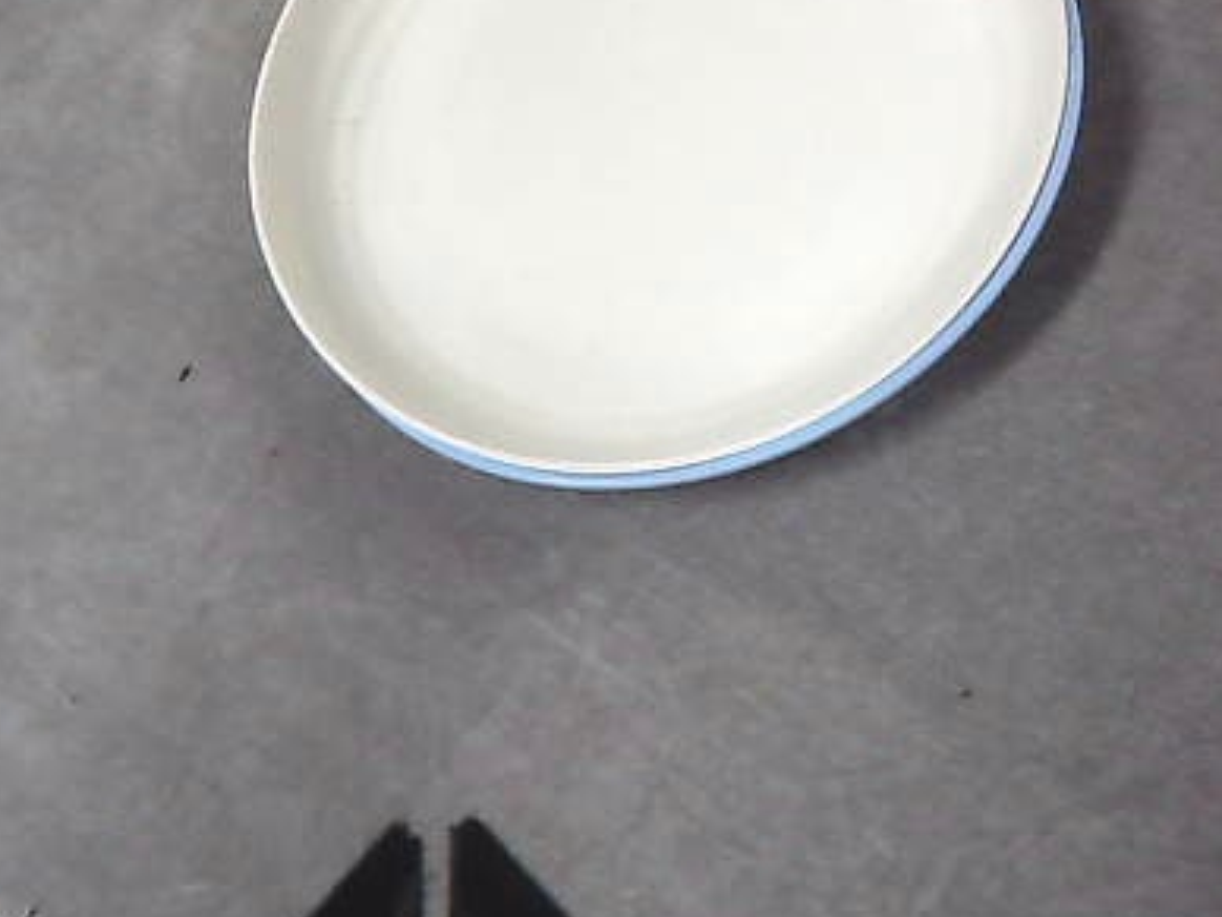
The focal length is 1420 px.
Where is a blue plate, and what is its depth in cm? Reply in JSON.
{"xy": [1059, 155], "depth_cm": 31.0}
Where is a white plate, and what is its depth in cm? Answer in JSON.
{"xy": [666, 108], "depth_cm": 37.9}
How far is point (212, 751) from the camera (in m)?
0.371
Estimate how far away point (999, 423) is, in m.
0.323
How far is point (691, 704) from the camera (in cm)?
32.8
